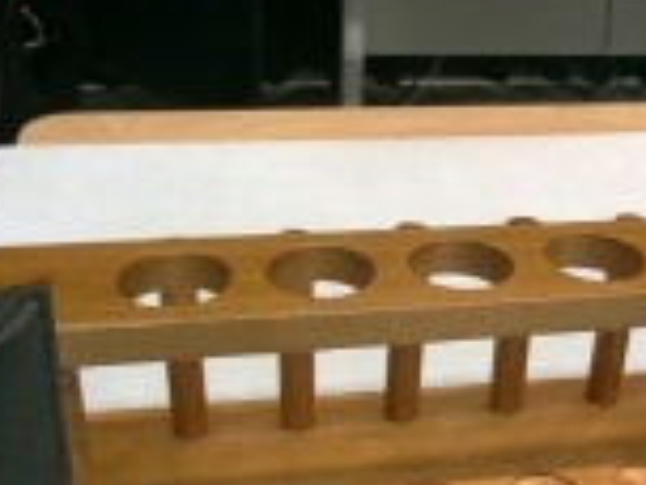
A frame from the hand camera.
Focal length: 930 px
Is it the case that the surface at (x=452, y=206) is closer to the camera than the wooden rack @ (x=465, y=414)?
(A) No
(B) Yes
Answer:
(A)
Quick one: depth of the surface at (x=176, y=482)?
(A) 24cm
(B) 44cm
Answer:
(A)
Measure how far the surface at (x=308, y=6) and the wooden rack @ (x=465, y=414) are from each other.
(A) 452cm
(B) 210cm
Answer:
(B)
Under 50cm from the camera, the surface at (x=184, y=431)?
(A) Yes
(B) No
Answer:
(A)
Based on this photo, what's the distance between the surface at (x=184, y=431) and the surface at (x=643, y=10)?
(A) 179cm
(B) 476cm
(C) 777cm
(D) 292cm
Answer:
(A)
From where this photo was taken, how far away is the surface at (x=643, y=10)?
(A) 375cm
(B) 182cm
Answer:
(B)
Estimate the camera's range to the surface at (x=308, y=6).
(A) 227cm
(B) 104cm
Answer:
(A)
